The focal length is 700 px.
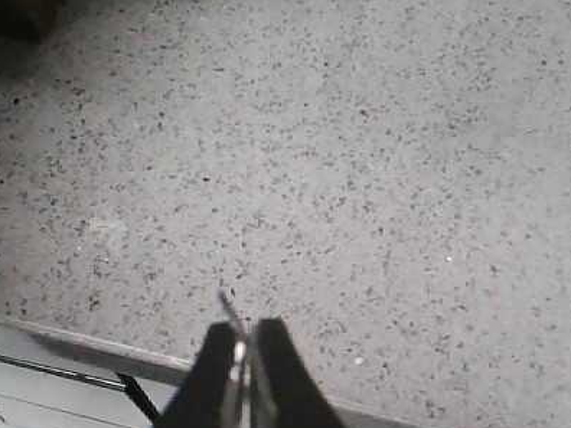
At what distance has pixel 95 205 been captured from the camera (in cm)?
27.6

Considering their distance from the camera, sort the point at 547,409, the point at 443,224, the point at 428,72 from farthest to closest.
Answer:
1. the point at 428,72
2. the point at 443,224
3. the point at 547,409

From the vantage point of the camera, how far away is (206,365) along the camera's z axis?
0.099 meters

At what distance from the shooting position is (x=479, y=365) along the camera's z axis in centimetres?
25.4

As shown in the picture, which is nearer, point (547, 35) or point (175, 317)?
point (175, 317)

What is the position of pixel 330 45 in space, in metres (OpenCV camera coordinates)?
(0.020, -0.075, 0.311)

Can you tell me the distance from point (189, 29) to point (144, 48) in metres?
0.022

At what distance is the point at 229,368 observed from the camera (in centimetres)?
9.8

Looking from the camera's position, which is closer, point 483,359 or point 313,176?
point 483,359

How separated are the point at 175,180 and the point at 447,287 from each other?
113mm

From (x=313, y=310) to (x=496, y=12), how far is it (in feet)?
0.534

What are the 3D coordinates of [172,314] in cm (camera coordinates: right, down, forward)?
(-4.2, 3.7, 25.9)

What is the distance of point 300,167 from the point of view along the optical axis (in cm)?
28.5

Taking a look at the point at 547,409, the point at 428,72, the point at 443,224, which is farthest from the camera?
the point at 428,72

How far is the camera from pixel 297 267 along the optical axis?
10.53 inches

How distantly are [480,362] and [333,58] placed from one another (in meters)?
0.140

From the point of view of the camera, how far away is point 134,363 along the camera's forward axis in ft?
0.853

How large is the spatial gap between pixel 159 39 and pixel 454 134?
0.135m

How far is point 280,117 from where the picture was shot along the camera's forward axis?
29.5cm

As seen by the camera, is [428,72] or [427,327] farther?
[428,72]

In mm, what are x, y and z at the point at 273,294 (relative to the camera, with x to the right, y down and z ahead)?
(-5, 30, 263)

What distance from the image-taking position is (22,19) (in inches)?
11.60
